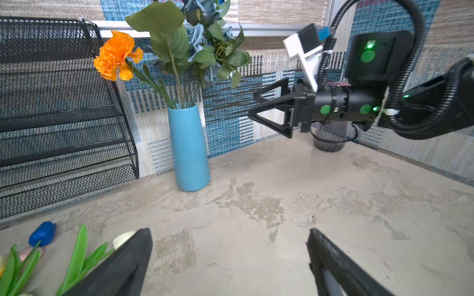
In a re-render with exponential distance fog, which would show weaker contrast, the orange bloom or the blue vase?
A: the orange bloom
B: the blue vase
B
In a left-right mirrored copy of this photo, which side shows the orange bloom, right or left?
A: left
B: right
B
